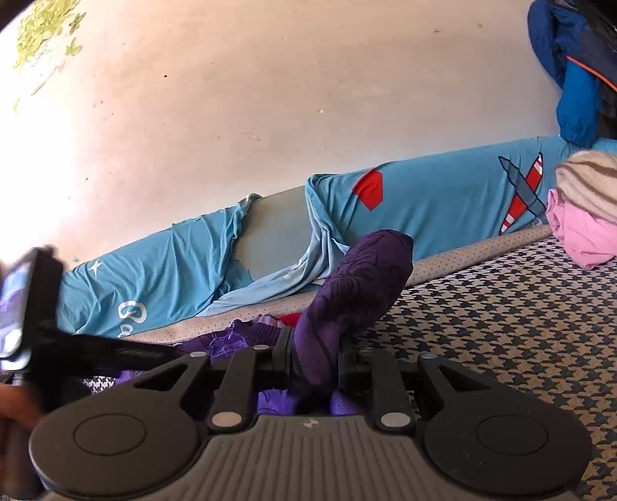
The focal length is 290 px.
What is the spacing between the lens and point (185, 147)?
1.524 feet

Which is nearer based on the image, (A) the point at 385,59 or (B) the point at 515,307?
(B) the point at 515,307

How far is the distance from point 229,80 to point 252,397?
0.531 m

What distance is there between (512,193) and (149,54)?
28.92 inches

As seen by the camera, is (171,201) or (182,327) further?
(171,201)

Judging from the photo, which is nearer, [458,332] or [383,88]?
[458,332]

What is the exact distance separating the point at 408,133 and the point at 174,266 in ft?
1.555

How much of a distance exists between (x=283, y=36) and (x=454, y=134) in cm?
36.9

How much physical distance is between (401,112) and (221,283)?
1.416 ft

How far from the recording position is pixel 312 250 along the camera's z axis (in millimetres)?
415

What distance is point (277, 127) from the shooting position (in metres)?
0.460

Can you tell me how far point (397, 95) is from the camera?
43.9 centimetres

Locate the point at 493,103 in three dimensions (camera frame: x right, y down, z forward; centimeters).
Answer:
(37.8, -34.2, 43.2)

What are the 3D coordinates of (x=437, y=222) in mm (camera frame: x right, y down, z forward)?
(199, -74, 419)

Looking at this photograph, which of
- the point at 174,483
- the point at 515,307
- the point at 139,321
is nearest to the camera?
the point at 174,483

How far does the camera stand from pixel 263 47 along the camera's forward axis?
40.2 cm

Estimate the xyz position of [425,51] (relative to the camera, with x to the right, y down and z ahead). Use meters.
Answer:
(0.221, -0.418, 0.401)

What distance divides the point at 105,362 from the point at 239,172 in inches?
16.04

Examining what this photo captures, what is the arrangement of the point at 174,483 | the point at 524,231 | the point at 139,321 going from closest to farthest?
the point at 174,483 → the point at 524,231 → the point at 139,321

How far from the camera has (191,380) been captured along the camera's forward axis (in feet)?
0.232

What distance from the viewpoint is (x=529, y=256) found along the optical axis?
0.350 m

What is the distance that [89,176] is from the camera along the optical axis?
1.529ft

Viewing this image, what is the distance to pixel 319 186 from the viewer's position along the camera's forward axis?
1.421 ft
